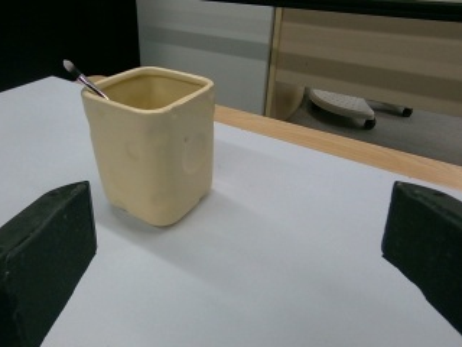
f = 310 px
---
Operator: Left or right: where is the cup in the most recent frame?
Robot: left
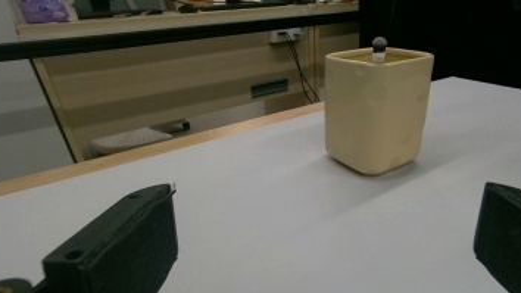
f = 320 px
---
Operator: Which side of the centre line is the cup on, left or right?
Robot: right
